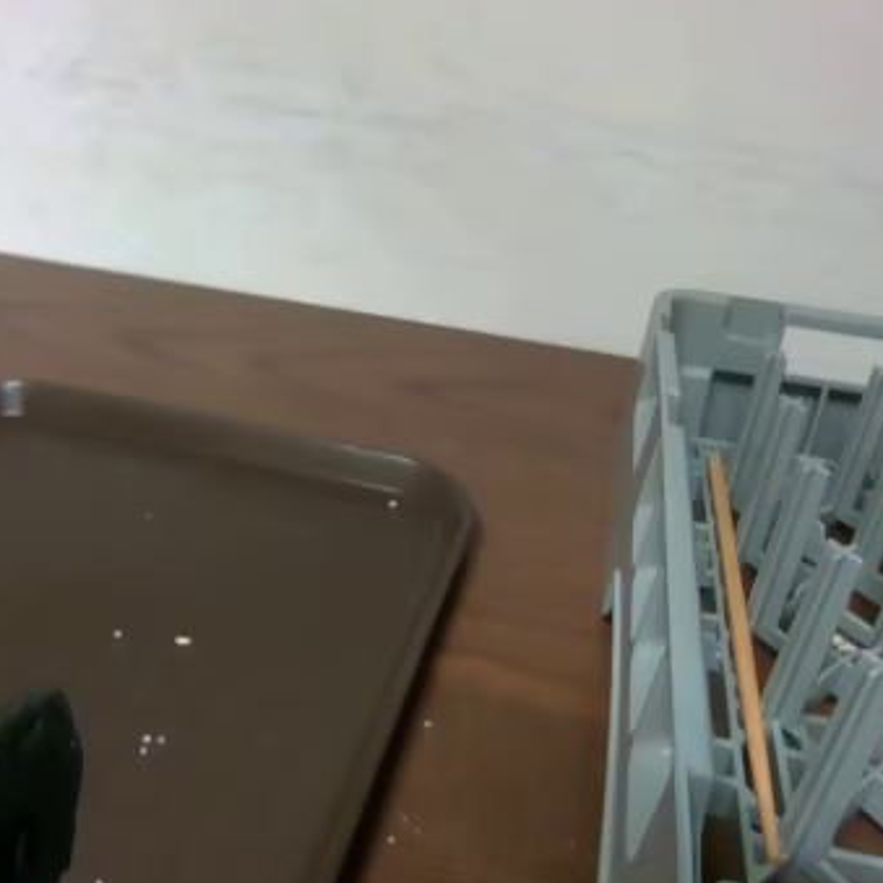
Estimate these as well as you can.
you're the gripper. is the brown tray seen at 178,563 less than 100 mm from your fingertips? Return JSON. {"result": false}
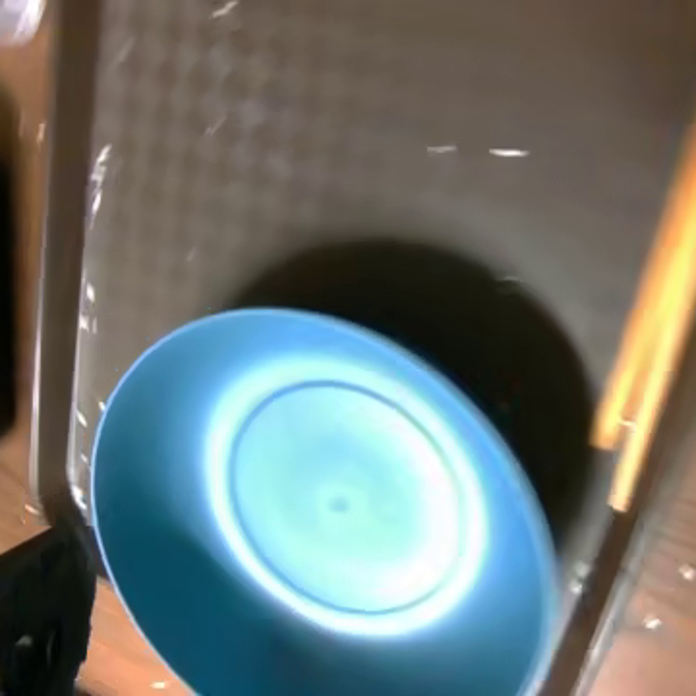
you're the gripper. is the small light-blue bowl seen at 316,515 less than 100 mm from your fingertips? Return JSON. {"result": false}
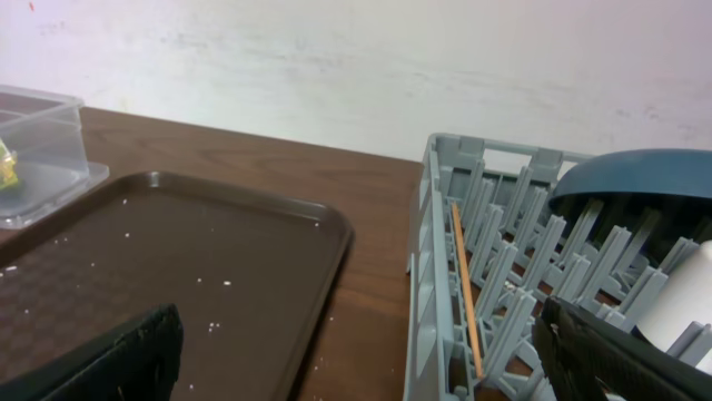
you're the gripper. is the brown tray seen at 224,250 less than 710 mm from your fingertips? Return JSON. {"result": true}
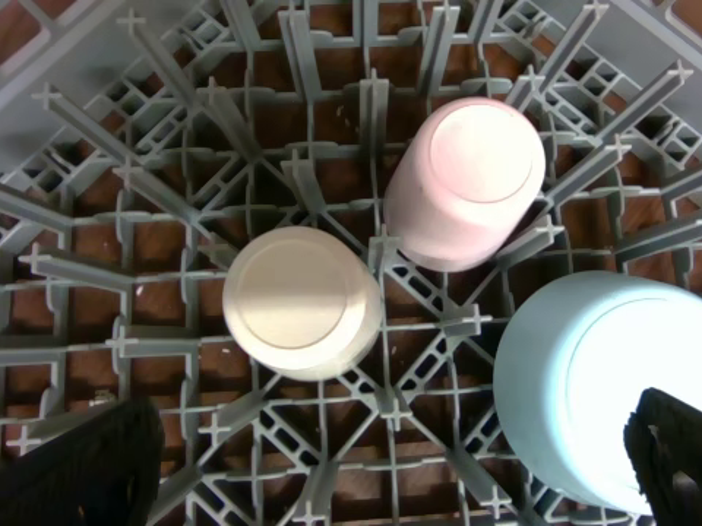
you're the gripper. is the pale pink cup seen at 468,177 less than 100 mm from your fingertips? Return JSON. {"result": false}
